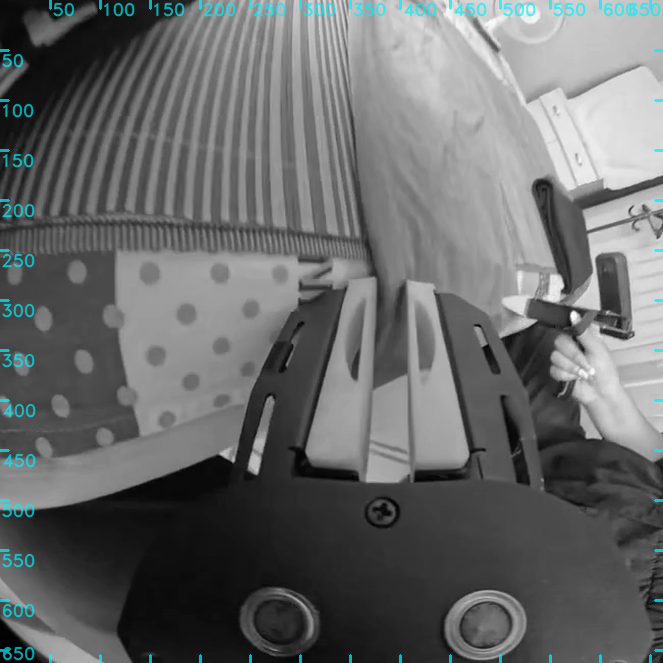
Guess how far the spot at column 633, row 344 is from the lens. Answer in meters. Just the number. 1.797
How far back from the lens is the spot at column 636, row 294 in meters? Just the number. 1.718
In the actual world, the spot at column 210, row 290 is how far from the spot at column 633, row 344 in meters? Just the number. 3.455
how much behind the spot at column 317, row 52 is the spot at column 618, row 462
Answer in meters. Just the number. 0.086
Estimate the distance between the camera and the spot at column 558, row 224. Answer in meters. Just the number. 0.645
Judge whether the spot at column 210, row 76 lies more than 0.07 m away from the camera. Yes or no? Yes.
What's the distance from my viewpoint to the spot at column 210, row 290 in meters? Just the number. 0.158
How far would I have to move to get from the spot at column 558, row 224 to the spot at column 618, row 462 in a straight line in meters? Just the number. 0.704
